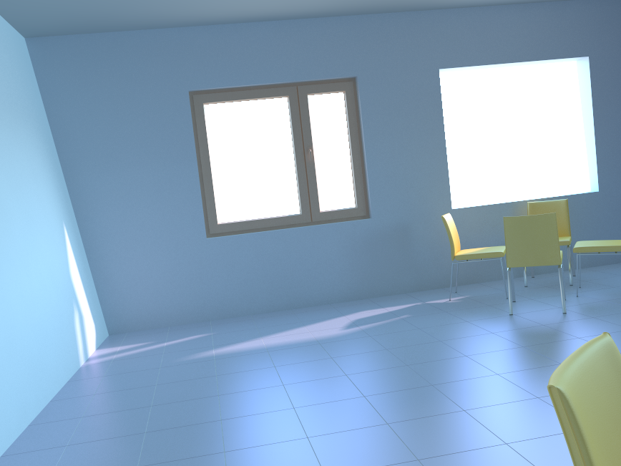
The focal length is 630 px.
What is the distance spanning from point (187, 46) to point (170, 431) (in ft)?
11.4

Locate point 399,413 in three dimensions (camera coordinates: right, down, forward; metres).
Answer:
(0.40, 0.81, 2.85)

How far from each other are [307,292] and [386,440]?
3.09 m

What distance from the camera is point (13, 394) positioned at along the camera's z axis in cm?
309

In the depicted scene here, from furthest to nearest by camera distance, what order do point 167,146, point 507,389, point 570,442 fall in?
point 167,146 → point 507,389 → point 570,442

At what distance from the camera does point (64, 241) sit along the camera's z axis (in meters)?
4.62

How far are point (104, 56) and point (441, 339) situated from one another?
3.51 m

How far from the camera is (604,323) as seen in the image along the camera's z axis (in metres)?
4.02

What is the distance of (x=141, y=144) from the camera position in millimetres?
5307

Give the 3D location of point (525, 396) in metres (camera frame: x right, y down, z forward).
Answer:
(0.98, 0.74, 2.89)

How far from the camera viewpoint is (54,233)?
4357 millimetres

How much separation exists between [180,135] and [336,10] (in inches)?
66.2

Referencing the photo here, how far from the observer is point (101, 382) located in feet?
12.8

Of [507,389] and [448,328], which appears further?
[448,328]

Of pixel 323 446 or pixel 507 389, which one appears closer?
pixel 323 446

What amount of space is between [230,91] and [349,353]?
2.68 m

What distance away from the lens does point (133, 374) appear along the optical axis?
4012 millimetres

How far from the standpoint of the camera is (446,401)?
2940 mm

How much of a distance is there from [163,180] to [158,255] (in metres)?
0.64

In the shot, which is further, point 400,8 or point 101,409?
point 400,8

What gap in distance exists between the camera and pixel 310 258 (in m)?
5.61

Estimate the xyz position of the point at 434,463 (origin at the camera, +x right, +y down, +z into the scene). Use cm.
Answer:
(45, 84, 232)

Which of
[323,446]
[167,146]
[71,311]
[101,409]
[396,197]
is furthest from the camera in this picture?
[396,197]
